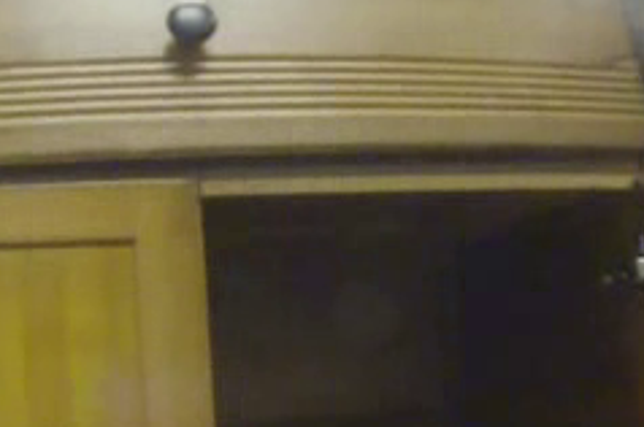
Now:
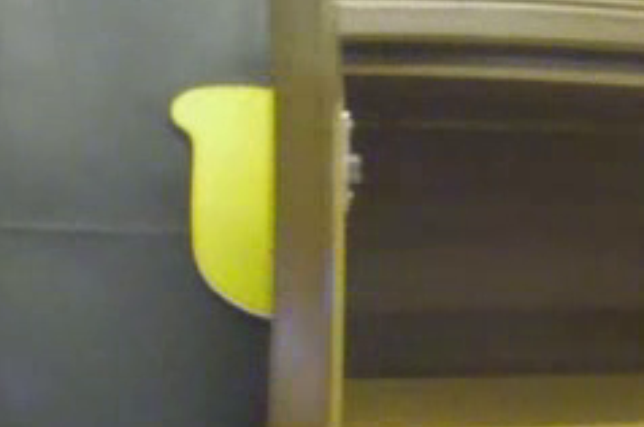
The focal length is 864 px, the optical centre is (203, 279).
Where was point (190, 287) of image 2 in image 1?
out of view
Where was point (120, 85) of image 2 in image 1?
out of view
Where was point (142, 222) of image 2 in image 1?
out of view
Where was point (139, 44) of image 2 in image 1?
out of view
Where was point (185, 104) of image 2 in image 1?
out of view
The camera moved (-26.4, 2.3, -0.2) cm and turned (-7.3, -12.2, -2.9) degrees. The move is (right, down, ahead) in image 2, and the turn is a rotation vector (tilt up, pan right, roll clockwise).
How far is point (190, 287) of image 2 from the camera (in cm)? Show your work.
Same point in image 1: out of view, so can't triangulate
Estimated depth ≈ 107.5 cm
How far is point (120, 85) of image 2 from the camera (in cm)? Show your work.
Same point in image 1: out of view, so can't triangulate
Estimated depth ≈ 109.4 cm
